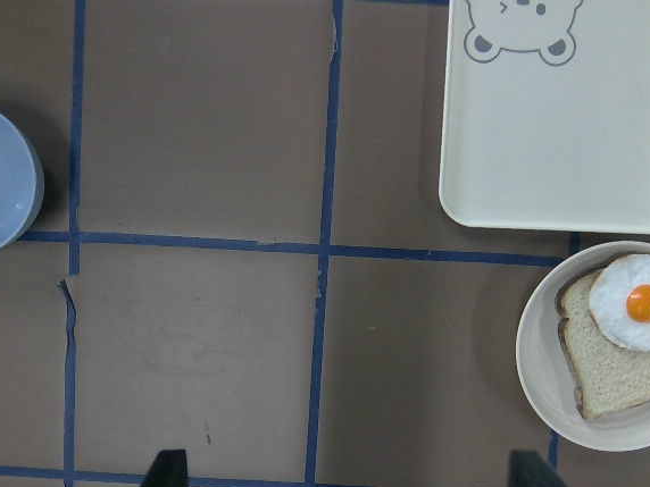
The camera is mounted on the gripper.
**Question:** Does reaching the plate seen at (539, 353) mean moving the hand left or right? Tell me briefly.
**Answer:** To grasp the plate seen at (539, 353), the jaws have to slide right.

